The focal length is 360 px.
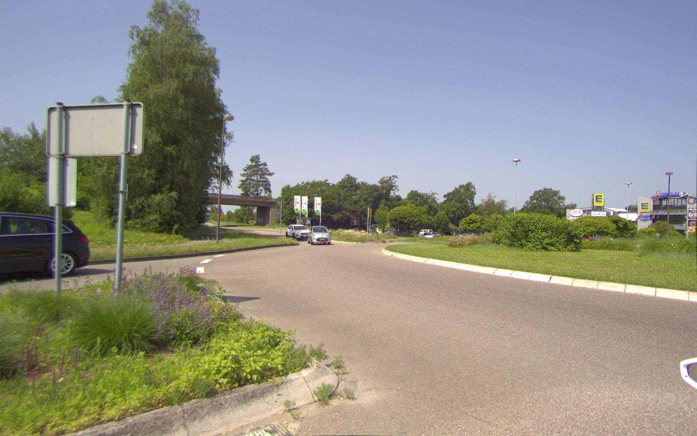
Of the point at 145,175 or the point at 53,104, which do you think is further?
the point at 145,175

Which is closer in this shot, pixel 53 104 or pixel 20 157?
pixel 53 104

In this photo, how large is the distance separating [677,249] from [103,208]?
111 ft

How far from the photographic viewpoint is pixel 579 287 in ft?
25.5

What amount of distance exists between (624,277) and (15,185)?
30.9m

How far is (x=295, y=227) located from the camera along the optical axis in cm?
3845

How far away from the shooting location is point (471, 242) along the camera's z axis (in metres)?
17.8

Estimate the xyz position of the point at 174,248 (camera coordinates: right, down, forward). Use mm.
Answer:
(-7361, 1108, 14913)

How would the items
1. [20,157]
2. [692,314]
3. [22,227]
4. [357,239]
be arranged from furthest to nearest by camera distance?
[20,157] > [357,239] > [22,227] > [692,314]

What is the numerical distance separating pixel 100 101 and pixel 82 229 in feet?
18.6

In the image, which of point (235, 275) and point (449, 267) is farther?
point (449, 267)

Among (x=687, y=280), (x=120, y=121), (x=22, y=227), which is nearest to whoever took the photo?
(x=120, y=121)

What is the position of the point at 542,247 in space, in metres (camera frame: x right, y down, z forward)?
(8.76, 1.17, 16.38)

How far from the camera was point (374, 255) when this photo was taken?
46.6ft

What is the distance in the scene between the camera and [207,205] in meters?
44.2

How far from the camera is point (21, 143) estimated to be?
189 ft

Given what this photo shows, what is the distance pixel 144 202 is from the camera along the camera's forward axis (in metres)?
28.4

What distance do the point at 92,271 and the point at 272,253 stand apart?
6.91 m

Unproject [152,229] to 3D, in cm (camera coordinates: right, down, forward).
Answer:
(-1561, 67, 2806)

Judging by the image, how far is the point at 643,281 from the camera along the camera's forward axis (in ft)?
25.8

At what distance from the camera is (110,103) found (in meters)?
5.40

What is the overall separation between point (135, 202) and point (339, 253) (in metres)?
20.1

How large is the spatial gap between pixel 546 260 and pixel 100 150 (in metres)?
11.9
